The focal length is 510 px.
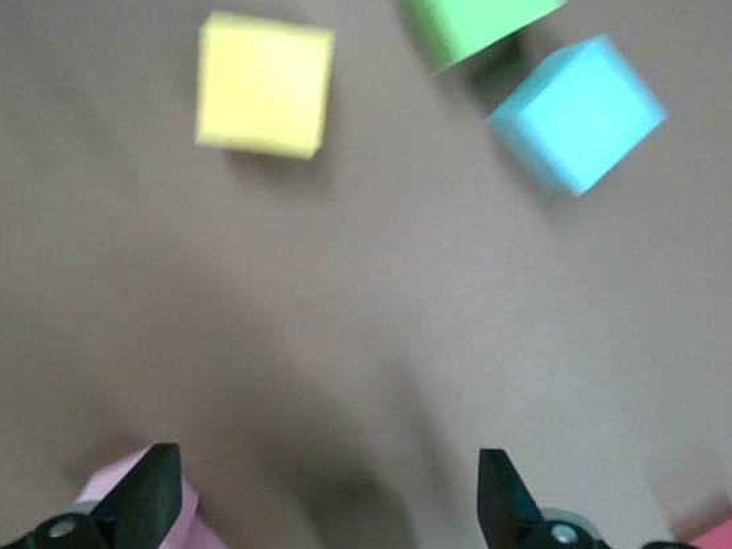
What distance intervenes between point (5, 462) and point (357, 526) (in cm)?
28.3

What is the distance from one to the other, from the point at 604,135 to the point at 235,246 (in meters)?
0.240

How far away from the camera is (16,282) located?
346mm

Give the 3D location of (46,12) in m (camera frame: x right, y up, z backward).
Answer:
(-0.190, 0.156, -0.300)

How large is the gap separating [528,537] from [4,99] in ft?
1.211

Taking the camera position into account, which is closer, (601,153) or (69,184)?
(601,153)

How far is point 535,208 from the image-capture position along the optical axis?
355mm

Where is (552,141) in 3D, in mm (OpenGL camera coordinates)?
(104, 74, -284)

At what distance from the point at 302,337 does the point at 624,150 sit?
0.240 m

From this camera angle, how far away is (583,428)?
1.347ft

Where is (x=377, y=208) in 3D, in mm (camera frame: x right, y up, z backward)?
(7, 45, -347)

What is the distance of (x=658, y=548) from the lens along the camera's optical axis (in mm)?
100

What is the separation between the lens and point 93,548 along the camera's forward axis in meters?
0.096

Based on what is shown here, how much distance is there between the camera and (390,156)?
1.108 ft

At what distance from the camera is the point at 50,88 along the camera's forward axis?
1.022 ft

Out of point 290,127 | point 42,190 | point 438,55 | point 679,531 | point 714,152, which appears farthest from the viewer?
point 679,531

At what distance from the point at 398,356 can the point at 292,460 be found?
122mm

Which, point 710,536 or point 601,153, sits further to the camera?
point 710,536

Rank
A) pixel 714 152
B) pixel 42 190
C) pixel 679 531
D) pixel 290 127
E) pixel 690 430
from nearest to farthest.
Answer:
1. pixel 290 127
2. pixel 42 190
3. pixel 714 152
4. pixel 690 430
5. pixel 679 531

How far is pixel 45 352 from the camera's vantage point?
1.186 ft

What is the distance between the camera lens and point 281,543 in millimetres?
424

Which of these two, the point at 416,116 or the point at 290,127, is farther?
the point at 416,116

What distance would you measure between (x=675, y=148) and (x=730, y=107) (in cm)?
4.3
